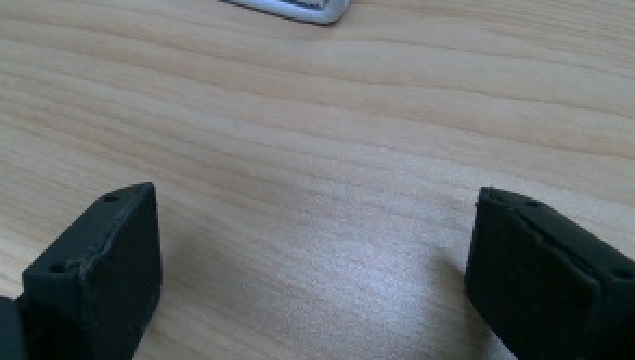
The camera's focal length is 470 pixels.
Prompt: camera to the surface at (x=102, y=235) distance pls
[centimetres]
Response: Roughly 6.8 cm.

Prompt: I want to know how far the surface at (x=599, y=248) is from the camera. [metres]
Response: Roughly 0.071 m.

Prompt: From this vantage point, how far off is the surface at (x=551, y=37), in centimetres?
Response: Roughly 15.1 cm.

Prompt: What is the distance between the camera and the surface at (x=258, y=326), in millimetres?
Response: Roughly 98 mm.

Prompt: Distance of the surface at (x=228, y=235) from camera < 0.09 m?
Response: No.

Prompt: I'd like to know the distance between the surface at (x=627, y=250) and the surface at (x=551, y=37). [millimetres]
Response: Roughly 69 mm.

